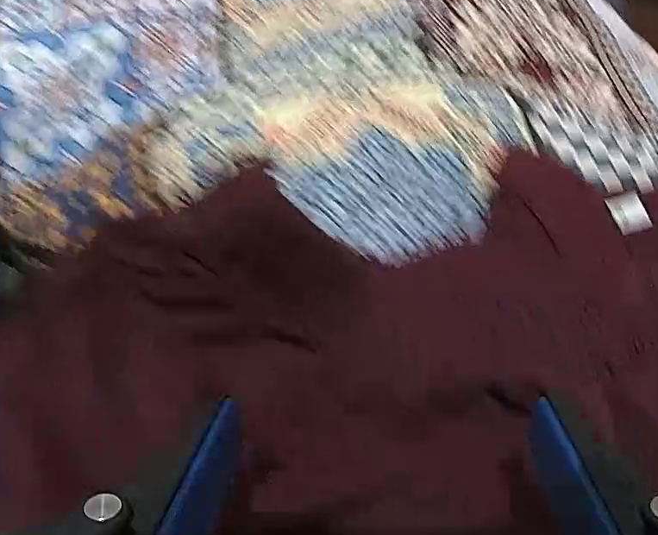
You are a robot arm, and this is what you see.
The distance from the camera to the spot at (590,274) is 230 mm.
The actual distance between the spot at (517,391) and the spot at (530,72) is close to 341 mm.
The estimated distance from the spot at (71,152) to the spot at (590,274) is 386 mm.
